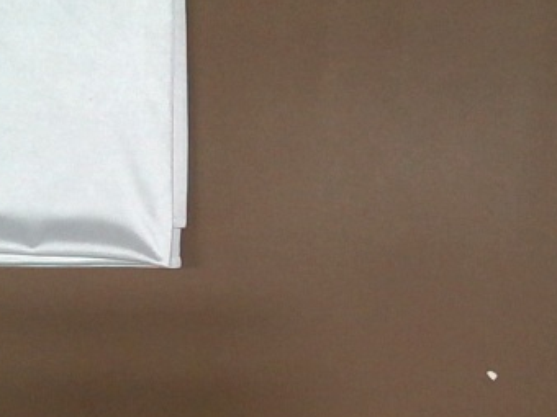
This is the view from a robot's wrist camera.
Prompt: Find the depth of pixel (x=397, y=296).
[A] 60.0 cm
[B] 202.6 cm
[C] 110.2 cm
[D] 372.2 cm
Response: A

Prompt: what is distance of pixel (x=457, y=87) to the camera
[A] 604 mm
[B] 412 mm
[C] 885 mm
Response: A

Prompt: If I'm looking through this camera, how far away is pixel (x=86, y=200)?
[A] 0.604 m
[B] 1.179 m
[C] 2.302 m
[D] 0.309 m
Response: A

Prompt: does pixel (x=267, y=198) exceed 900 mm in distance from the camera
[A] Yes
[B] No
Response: B

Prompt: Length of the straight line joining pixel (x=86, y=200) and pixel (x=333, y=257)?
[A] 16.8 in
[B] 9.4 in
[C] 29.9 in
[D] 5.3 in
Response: B

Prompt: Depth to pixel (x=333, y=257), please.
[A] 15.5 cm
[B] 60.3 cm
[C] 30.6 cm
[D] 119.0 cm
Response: B

